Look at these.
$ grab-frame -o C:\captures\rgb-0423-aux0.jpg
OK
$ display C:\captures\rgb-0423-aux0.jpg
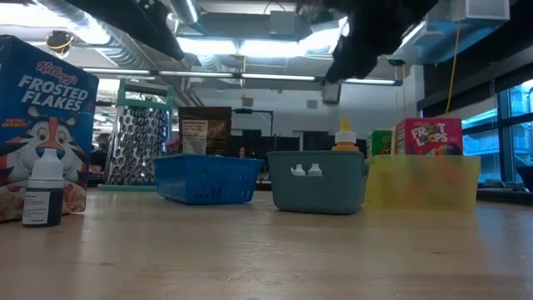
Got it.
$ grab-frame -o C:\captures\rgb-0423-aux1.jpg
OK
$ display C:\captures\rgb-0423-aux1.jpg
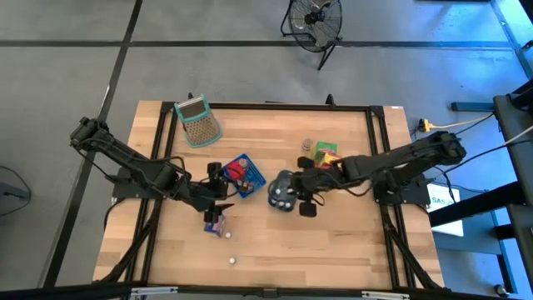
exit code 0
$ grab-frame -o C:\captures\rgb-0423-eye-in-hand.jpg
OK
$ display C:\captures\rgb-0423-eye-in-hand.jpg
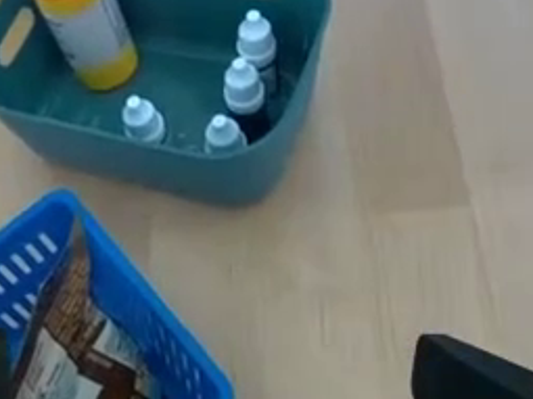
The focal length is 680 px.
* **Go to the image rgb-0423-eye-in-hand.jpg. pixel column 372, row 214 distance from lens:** 31.1 centimeters
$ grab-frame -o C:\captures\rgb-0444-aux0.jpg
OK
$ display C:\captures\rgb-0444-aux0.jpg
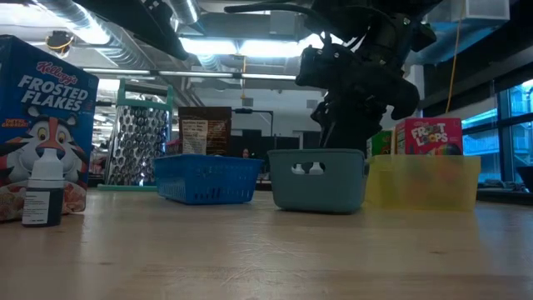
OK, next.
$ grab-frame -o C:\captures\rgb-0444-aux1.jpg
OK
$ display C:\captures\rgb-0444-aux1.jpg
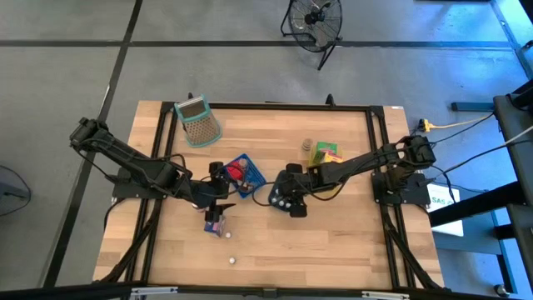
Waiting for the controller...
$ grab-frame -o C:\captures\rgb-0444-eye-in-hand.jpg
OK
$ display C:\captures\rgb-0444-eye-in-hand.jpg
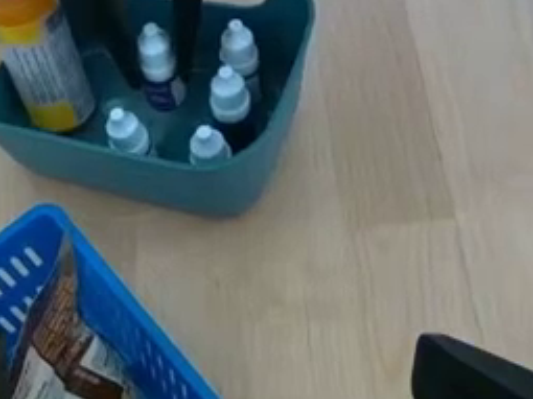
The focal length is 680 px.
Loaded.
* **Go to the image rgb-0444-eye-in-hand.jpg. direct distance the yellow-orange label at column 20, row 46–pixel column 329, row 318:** 18.0 centimeters
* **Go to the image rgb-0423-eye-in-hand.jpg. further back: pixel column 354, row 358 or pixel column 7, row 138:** pixel column 7, row 138
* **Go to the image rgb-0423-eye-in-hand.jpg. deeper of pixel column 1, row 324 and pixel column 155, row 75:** pixel column 155, row 75
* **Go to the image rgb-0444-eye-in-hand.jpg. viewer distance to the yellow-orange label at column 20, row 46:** 29.2 centimeters
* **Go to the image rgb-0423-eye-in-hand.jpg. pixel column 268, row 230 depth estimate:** 31.1 centimeters
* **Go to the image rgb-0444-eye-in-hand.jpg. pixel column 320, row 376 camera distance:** 27.8 centimeters
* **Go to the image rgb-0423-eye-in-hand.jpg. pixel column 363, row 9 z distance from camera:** 36.8 centimeters
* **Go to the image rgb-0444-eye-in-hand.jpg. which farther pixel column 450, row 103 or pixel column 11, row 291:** pixel column 450, row 103
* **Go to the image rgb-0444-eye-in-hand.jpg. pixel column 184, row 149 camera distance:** 33.1 centimeters
